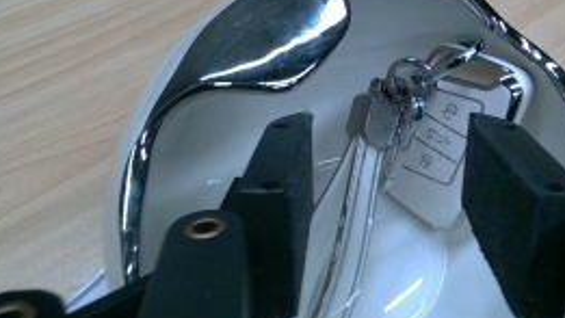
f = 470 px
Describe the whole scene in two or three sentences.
A glossy white dish with shiny chrome trim sits on a light wood-grain surface. Inside it is a white car key fob with button symbols, attached to metal rings and a pale strap. Two dark gripper jaws reach in from the bottom and right of the view.

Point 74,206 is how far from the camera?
Approximately 218 mm

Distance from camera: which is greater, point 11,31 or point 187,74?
Point 11,31

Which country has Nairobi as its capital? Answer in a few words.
Kenya, in East Africa

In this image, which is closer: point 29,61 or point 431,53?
Point 431,53

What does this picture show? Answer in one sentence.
A white car key fob on a metal keyring with a pale strap lies in a glossy white dish with chrome trim, between two black gripper jaws.

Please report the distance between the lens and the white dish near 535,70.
Approximately 130 mm

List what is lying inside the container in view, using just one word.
Keys

